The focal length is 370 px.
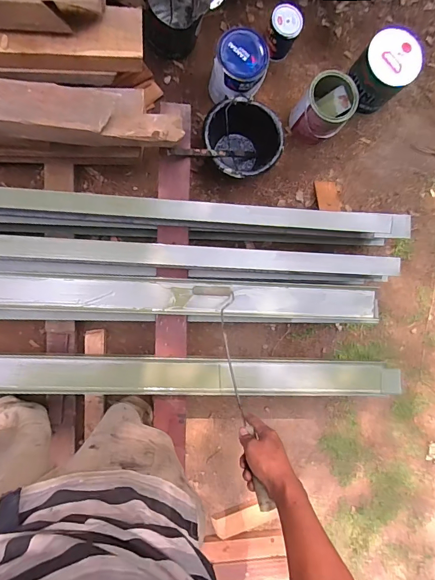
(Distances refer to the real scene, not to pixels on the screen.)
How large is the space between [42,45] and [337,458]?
1582 millimetres

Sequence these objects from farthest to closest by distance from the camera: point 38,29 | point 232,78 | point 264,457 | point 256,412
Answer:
point 256,412 → point 232,78 → point 38,29 → point 264,457

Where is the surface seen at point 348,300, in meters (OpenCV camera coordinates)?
(0.379, 0.031, 1.079)

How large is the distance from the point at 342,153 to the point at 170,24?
74.3 cm

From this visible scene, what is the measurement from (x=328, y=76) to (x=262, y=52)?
23.1 cm

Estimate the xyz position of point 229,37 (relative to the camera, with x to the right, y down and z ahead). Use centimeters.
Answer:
(3.6, -76.5, 112.9)

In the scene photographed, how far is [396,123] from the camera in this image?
1.423 m

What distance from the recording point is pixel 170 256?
3.457ft

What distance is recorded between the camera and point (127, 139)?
0.941 m

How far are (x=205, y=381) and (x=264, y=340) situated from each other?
0.343 m

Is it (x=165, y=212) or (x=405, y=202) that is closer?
(x=165, y=212)

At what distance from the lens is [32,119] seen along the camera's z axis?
885 mm

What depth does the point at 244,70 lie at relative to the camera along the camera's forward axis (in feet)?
3.794

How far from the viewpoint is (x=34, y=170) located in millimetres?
1232

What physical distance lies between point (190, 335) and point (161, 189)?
0.493m

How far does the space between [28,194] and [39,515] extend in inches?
32.81

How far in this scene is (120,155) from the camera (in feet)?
3.731

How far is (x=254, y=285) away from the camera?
1033mm

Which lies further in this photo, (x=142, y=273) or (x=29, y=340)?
(x=29, y=340)

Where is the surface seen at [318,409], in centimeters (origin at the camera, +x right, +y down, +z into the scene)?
(36.0, 42.7, 132.6)

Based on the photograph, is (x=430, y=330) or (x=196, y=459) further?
(x=430, y=330)

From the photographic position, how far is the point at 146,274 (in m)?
1.052

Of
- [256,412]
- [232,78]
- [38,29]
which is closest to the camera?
[38,29]
